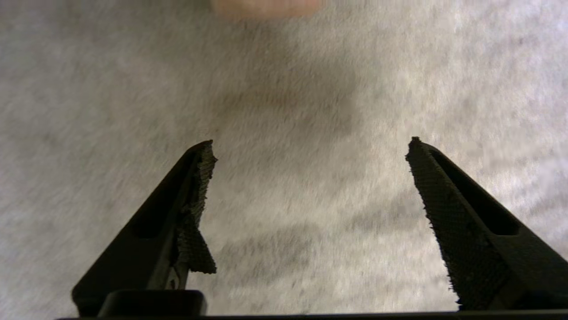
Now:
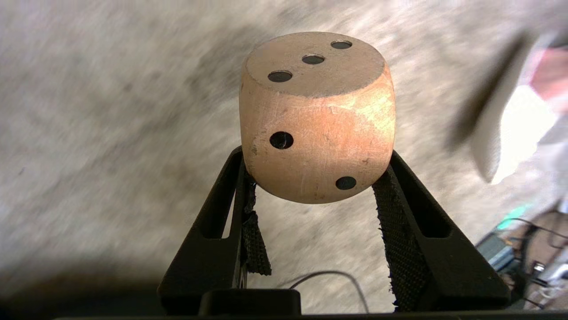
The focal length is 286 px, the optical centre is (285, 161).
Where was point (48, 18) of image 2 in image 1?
[9, 224]
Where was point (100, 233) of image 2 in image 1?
out of view
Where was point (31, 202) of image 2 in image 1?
out of view
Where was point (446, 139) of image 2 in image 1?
out of view
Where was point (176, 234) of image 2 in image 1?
out of view
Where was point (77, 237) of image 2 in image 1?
out of view
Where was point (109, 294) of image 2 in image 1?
out of view
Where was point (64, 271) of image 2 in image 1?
out of view
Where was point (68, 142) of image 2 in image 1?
out of view
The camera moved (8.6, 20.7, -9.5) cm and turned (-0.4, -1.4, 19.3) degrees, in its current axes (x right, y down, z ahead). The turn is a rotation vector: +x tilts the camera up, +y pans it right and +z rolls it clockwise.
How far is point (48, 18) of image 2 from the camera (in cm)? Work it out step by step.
Match in image 1: (9, 224)
Lens distortion: small
Without the rotation = (9, 224) rotated by (0.4, 1.4, -19.3) degrees = (58, 305)
Disparity in y = 305 - 18 = 287 px
Pixels from centre = 305 - 161 = 144 px
Depth = (focal length * move down - pixels from centre * move ahead) / disparity = (286 * 20.7 - 144 * (-9.5)) / 287 = (5920.2 - (-1368)) / 287 = 7288.2 / 287 = 25.4 cm
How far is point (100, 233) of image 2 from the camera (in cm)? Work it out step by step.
Match in image 1: out of view, so can't triangulate
Depth by eye: about 37.4 cm
